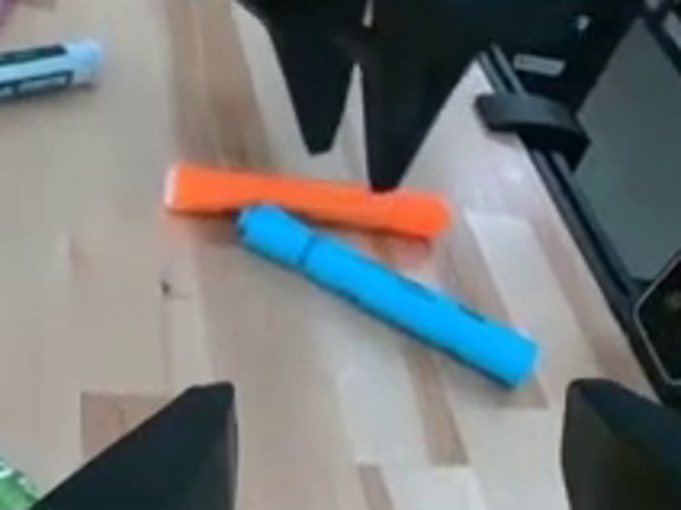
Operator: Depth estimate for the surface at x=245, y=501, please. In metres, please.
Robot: 0.324 metres
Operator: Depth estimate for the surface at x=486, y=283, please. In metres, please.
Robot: 0.443 metres
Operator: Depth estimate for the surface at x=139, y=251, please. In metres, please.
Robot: 0.388 metres
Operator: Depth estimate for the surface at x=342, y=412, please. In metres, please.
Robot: 0.364 metres
